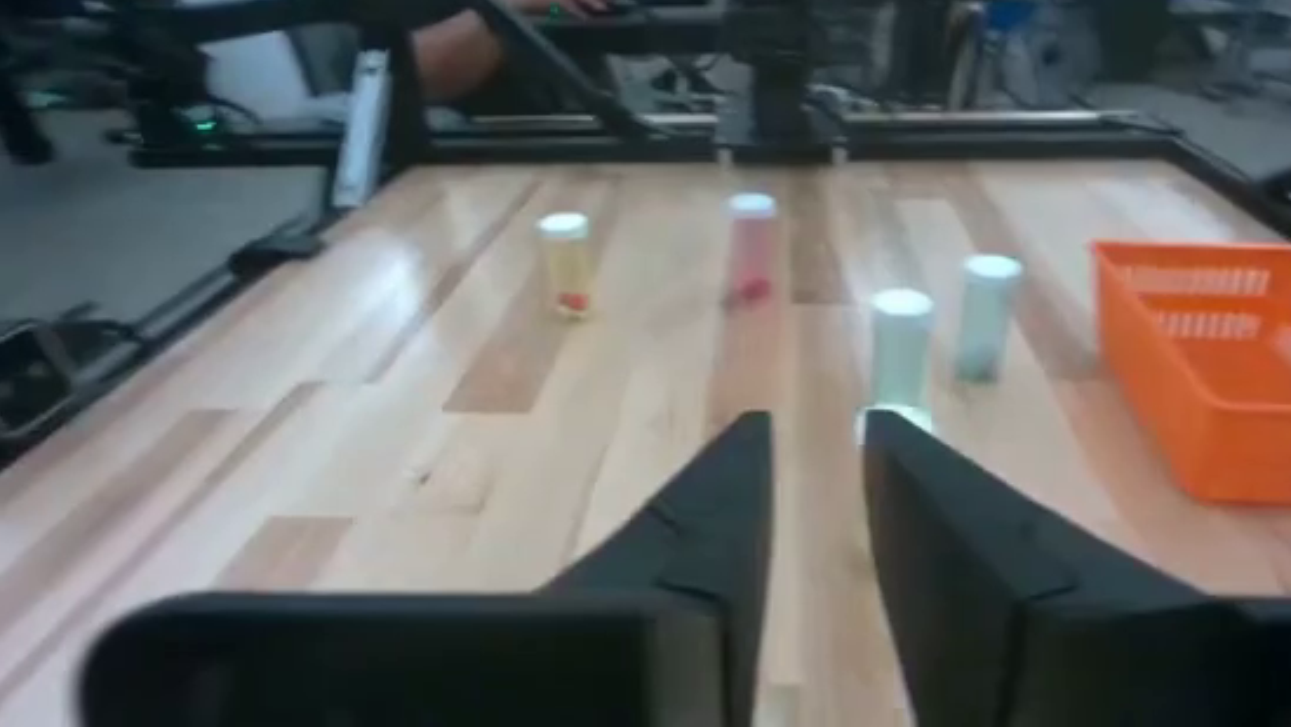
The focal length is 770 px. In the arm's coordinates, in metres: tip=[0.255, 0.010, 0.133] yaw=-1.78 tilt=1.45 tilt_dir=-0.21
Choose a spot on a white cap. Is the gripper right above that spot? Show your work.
White cap: pixel (563, 224)
Spot straight below the gripper: below the image
Gap right in the image ≈ -0.113 m
Gap up in the image ≈ 0.316 m
Image right, in the arm's axes = (cos(yaw), sin(yaw)) = (cos(-1.78), sin(-1.78)) = (-0.208, -0.978)
Image up, in the arm's axes = (-sin(yaw), cos(yaw)) = (0.978, -0.208)
Move = gap right · image right + gap up · image up = -0.113 · (-0.208, -0.978) + 0.316 · (0.978, -0.208) = (0.333, 0.045) m
Target = tip + move = (0.255, 0.010) + (0.333, 0.045) = (0.588, 0.055) m
Distance to move = √(0.333² + 0.045²) = 0.336 m
Lined up (within 0.02 m)? 0.336 ≥ 0.02, so no
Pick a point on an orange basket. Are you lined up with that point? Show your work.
Orange basket: pixel (1252, 325)
Spot straight below the gripper: below the image
Gap right in the image ≈ 0.262 m
Gap up in the image ≈ 0.266 m
Image right, in the arm's axes = (cos(yaw), sin(yaw)) = (cos(-1.78), sin(-1.78)) = (-0.208, -0.978)
Image up, in the arm's axes = (-sin(yaw), cos(yaw)) = (0.978, -0.208)
Move = gap right · image right + gap up · image up = 0.262 · (-0.208, -0.978) + 0.266 · (0.978, -0.208) = (0.206, -0.312) m
Target = tip + move = (0.255, 0.010) + (0.206, -0.312) = (0.461, -0.302) m
Distance to move = √(0.206² + (-0.312)²) = 0.374 m
Lined up (within 0.02 m)? 0.374 ≥ 0.02, so no
